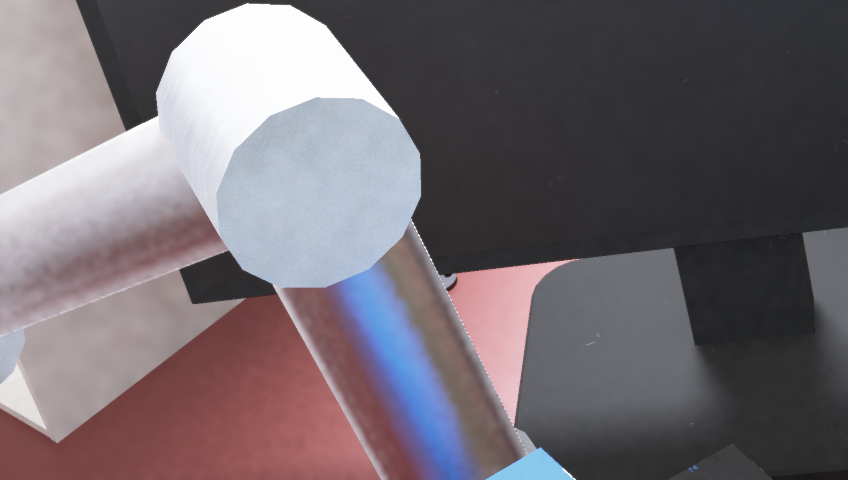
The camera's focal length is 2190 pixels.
How far away from the viewer does pixel (845, 168) sit? Approximately 93.2 cm.
From this vantage point, how far off is pixel (125, 323)? 109.6 cm from the camera.
Are the camera and pixel (435, 246) separated by more than 50 cm? Return a boolean. true
Next: pixel (728, 59) or pixel (515, 444), which is closer to the camera? The nearer one is pixel (515, 444).
quick q: pixel (732, 354) under 52 cm from the cam? Return a boolean. false
